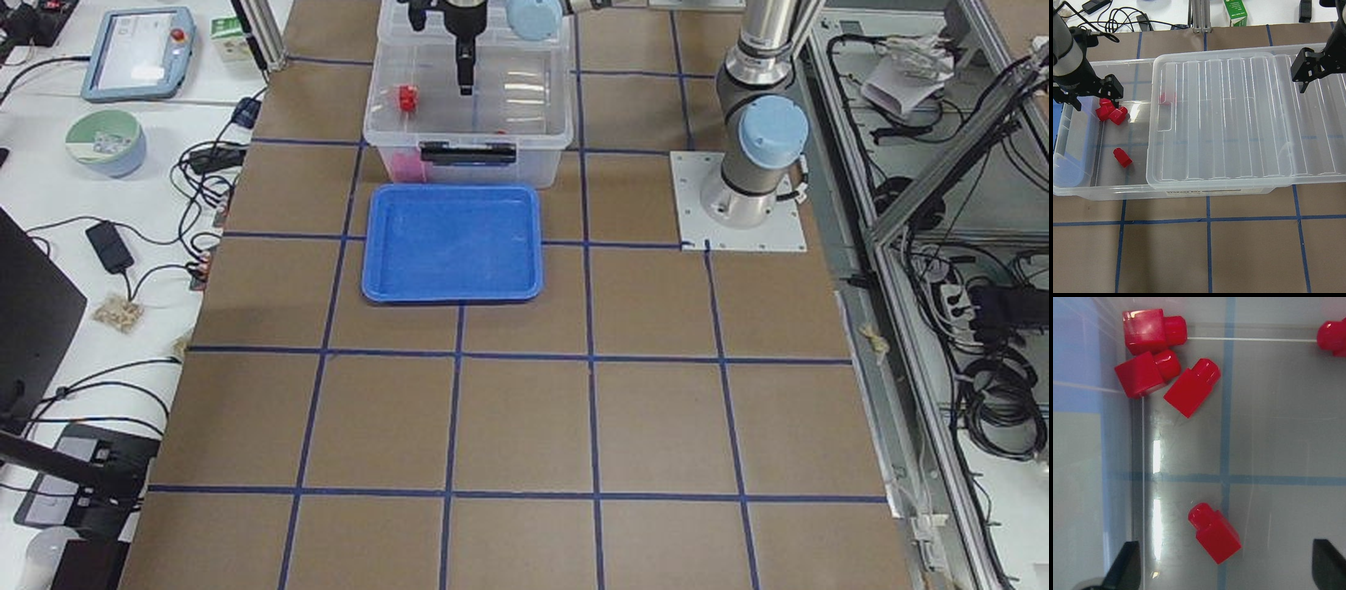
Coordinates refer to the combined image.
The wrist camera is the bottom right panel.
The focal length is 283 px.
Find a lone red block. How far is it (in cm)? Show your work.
Location: (1216, 532)
Edge pixels: (1193, 507), (1232, 554)
Span in pixels = √((1232 − 1193)² + (554 − 507)²) = 61 px
Real span ≈ 6.1 cm
Distance from the camera = focal length × real span / span in pixels = 283 × 6.1 / 61 = 28.3 cm
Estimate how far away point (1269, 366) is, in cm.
29.6
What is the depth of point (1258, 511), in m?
0.315
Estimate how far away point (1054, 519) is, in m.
0.178
